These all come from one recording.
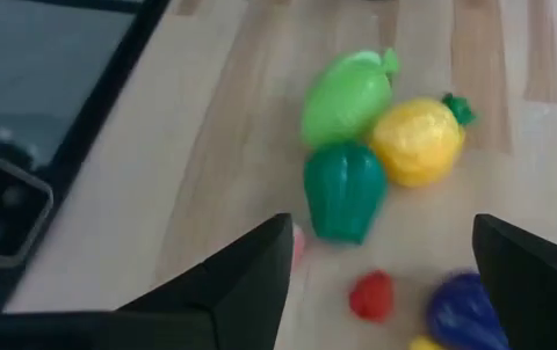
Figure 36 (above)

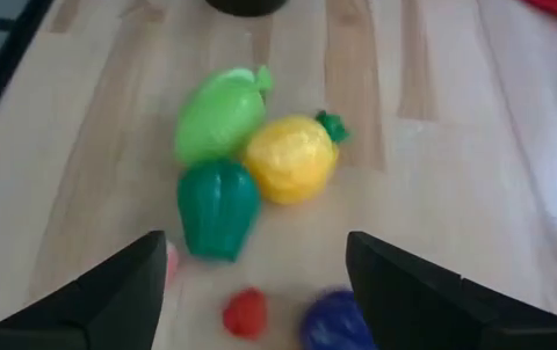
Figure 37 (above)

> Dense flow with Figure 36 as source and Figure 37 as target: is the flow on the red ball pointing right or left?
left
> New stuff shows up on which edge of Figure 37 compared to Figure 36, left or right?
right
